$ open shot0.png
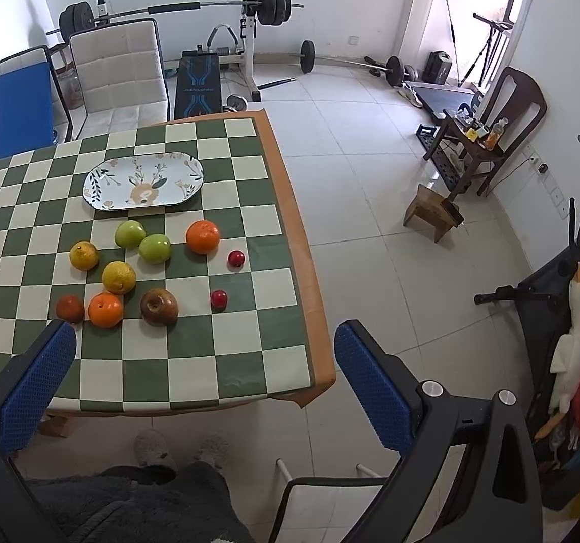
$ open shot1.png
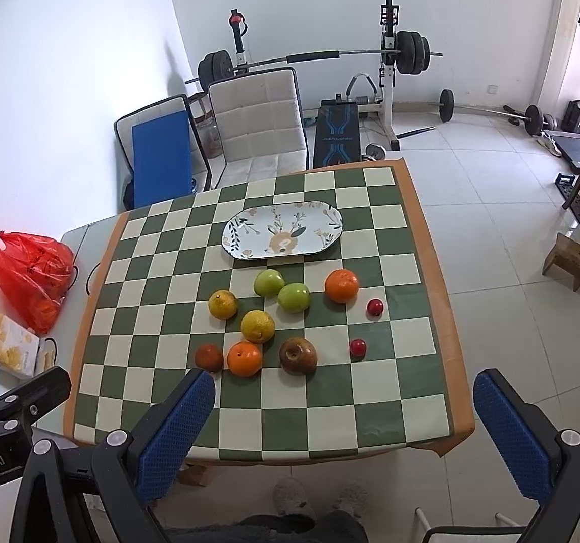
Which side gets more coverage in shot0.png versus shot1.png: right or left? right
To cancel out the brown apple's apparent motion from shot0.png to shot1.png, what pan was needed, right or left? right
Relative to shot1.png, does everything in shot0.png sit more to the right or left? left
